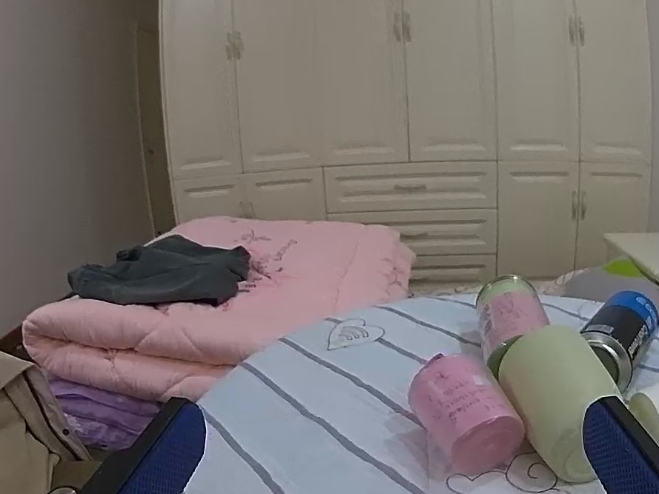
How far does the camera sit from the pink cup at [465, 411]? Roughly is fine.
Its depth is about 11 inches.

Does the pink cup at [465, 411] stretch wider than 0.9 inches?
Yes.

